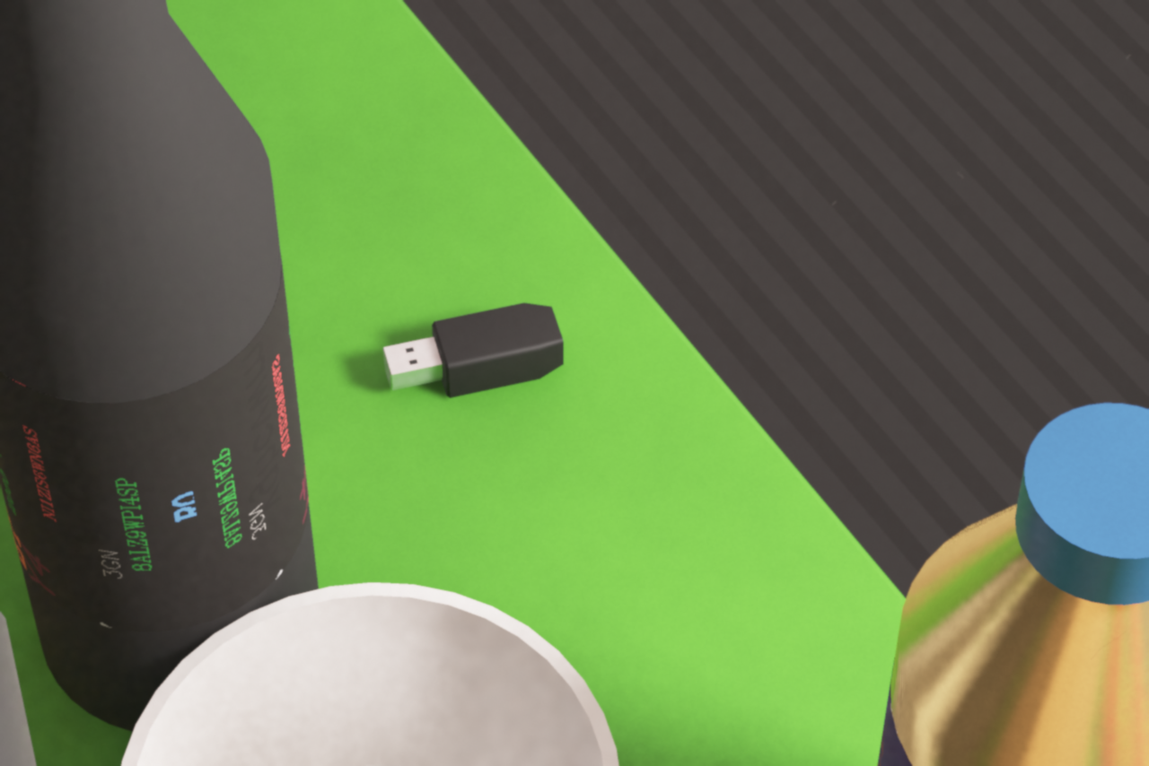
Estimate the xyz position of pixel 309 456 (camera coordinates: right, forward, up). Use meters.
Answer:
(-0.059, 0.690, -0.016)

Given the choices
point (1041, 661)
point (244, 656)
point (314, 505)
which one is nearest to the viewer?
point (1041, 661)

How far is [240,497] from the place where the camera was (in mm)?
592

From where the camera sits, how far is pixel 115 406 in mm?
556

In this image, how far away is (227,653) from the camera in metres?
0.619

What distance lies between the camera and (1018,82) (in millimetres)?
1786

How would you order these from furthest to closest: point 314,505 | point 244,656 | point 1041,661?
point 314,505 → point 244,656 → point 1041,661

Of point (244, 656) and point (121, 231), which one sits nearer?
point (121, 231)

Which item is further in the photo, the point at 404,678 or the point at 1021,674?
the point at 404,678

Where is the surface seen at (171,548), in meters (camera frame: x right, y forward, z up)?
(-0.077, 0.593, -0.032)

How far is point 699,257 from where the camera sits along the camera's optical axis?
67.16 inches

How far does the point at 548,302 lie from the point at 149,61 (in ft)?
0.703

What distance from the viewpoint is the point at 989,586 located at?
19.92 inches

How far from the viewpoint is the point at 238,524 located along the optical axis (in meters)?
0.598

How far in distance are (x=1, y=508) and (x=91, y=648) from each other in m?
0.068

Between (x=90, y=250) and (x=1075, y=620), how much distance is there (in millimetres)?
177

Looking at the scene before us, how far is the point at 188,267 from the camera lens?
1.763 ft

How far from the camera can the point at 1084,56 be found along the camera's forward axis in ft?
5.902

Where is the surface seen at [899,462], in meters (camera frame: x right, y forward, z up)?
(0.169, 1.622, -0.041)

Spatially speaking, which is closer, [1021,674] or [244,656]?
[1021,674]

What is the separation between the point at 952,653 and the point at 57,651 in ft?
0.693

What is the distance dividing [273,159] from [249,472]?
0.170 meters

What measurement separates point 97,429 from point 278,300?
0.134 feet
